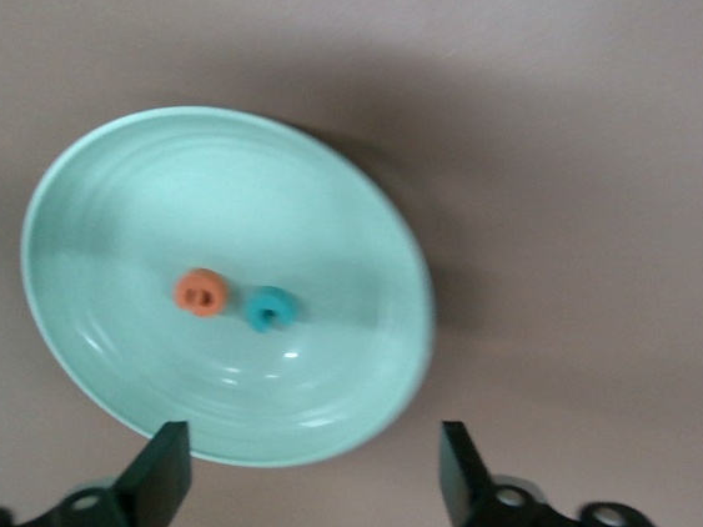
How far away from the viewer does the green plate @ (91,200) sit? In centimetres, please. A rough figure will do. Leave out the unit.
22
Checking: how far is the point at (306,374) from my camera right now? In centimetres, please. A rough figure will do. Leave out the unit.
26
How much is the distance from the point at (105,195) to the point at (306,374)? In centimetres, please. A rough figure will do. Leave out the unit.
14
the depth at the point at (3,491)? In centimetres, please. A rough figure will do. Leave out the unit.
35
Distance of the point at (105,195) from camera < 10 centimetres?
no
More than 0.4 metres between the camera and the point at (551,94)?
no
